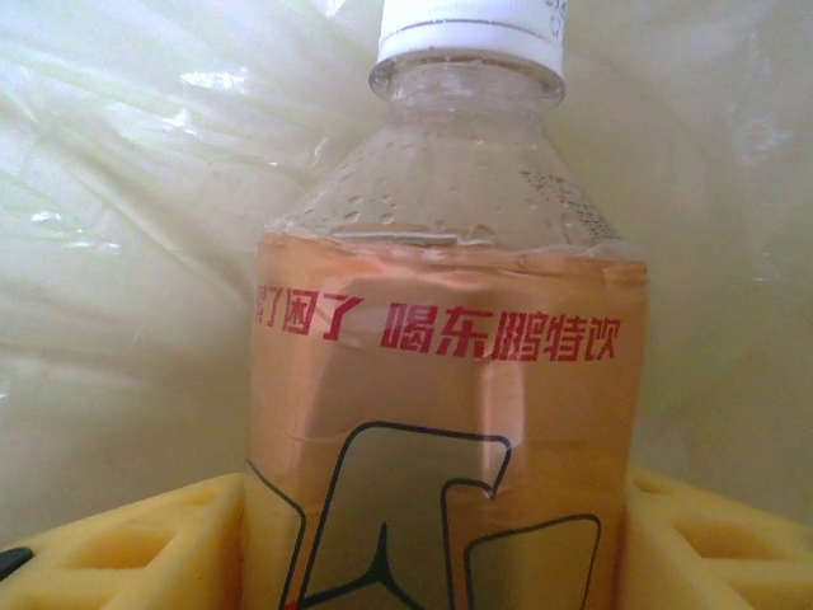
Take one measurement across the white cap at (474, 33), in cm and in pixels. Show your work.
Physical size ≈ 2.9 cm
Endpoints: (381, 28), (561, 38)
Apparent size = √((561 - 381)² + (38 - 28)²) = 180 px
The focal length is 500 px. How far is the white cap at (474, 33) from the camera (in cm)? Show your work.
Depth = focal length × physical size / apparent size = 500 × 2.9 / 180 = 8.1 cm
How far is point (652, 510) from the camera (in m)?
0.070
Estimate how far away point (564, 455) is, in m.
0.065
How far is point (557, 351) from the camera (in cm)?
6.3
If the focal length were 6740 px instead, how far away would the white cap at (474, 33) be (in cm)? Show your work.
Depth = focal length × physical size / apparent size = 6740 × 2.9 / 180 = 108.6 cm
